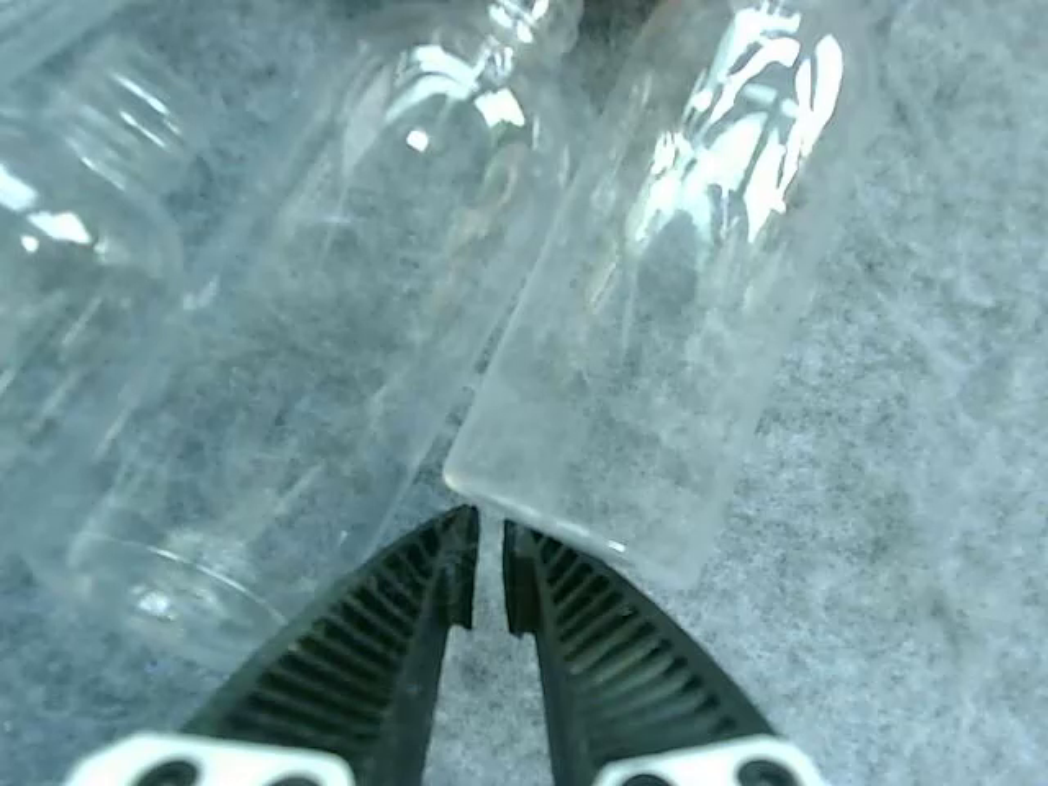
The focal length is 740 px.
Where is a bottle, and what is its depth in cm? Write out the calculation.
Location: (609, 424)
Endpoints: (560, 214), (799, 314)
Apparent size = sqrt((799 - 560)^2 + (314 - 214)^2) = 259 px
Real size ≈ 5.0 cm
Distance from the camera = focal length * real size / apparent size = 740 * 5.0 / 259 = 14.3 cm
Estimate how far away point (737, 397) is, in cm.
14.0
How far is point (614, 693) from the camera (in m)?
0.085
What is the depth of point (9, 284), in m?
0.119
